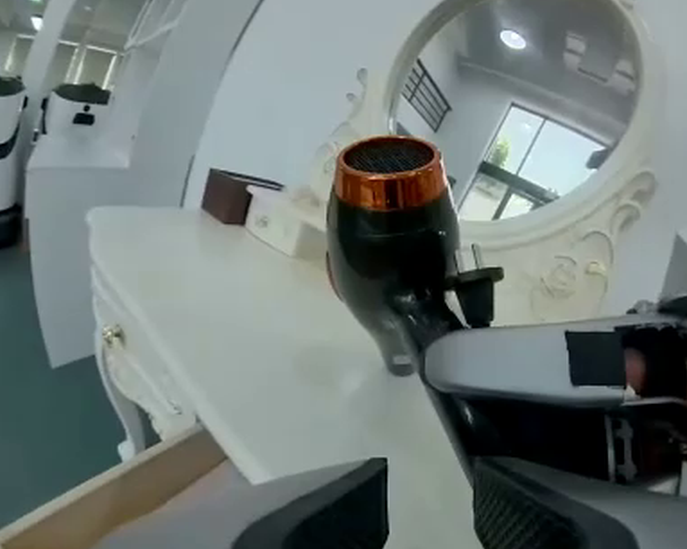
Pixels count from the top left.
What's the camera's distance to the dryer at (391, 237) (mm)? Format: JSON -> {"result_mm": 129}
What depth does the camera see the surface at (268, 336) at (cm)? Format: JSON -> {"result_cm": 30.1}
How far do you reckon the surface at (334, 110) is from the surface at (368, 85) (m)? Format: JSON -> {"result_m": 0.123}
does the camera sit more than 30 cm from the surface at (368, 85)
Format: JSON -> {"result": true}
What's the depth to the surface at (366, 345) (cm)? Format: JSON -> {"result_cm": 34.1}
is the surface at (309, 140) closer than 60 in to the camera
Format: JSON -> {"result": true}
